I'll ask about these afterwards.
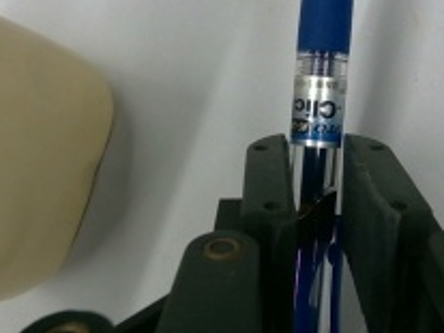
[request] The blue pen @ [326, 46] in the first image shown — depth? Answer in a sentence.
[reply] The camera is 9 cm from the blue pen @ [326, 46] in the first image shown.
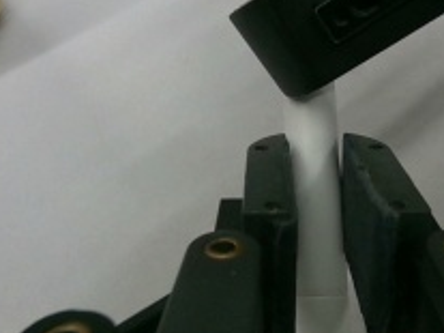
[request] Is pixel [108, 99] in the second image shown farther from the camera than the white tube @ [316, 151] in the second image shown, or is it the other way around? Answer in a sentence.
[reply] Pixel [108, 99] in the second image shown, it's more distant.
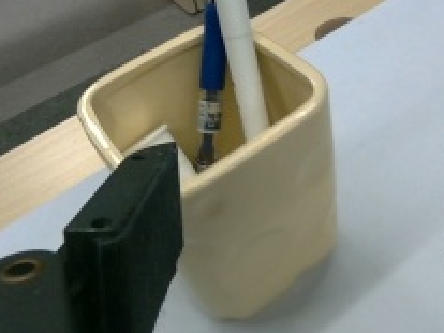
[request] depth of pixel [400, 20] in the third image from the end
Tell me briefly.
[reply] About 13 cm.
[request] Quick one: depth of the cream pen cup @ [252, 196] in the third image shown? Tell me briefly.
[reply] Somewhere near 17 cm.
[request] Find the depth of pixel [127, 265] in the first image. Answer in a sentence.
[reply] Its depth is about 17 cm.
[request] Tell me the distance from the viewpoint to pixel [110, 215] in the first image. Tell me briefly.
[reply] Roughly 17 cm from the viewpoint.
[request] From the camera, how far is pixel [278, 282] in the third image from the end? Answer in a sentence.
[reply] The camera is 8 cm from pixel [278, 282] in the third image from the end.
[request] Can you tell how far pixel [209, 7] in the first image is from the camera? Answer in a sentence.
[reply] It's 16 cm away.
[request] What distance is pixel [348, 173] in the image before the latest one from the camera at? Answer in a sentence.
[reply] I'd estimate 9 cm.
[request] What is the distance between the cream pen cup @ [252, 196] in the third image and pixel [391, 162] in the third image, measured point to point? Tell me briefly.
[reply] Around 14 cm.
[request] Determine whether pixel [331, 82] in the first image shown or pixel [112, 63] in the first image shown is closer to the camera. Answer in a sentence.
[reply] Pretty sure it's pixel [331, 82] in the first image shown.
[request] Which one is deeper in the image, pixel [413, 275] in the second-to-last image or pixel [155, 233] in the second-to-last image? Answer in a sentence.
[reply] Pixel [155, 233] in the second-to-last image is farther.
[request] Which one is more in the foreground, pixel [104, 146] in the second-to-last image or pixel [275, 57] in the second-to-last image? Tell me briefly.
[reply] Looks like pixel [275, 57] in the second-to-last image.
